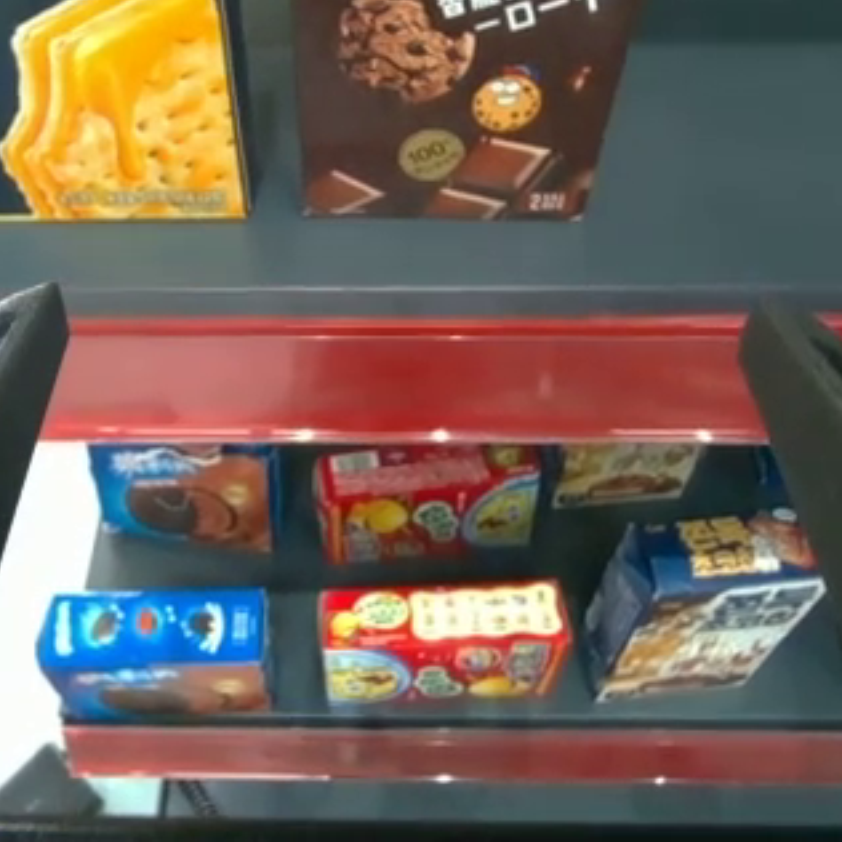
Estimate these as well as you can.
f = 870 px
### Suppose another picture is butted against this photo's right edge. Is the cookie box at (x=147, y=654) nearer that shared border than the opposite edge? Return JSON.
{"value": "no"}

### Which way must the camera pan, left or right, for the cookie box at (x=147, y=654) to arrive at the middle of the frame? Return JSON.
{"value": "left"}

